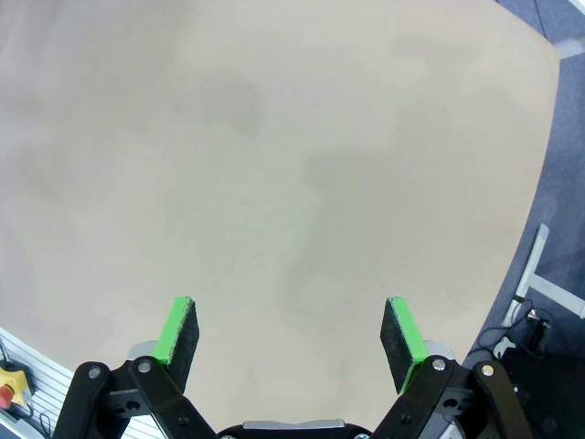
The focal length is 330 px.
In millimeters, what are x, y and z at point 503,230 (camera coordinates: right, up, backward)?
(236, -5, -320)

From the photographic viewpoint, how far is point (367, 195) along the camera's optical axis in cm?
30.7

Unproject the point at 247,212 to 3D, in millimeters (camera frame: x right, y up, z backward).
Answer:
(-43, 13, -306)

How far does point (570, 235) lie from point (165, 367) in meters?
1.764

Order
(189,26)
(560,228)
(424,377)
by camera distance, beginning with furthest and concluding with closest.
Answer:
(560,228), (189,26), (424,377)

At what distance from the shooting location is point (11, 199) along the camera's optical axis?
29.3cm

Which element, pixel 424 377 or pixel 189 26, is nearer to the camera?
pixel 424 377

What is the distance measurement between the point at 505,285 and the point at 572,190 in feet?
1.933

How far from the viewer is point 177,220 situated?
11.98 inches

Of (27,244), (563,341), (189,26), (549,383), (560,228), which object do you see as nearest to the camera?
(189,26)

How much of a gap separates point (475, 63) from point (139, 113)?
353mm

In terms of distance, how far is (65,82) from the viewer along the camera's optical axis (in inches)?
10.81

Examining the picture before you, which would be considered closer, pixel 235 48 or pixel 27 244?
pixel 235 48

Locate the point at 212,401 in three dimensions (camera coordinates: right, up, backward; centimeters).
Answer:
(-9.5, -20.6, -34.2)

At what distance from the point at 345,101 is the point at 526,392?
4.492ft

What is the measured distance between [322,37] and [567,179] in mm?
1505

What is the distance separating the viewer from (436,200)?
311 millimetres

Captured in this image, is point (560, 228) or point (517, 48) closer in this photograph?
point (517, 48)

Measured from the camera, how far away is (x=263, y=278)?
0.317m

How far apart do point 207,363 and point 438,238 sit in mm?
281

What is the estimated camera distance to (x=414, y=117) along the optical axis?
0.296m

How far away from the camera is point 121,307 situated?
318 millimetres

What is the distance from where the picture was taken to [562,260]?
1.208 m
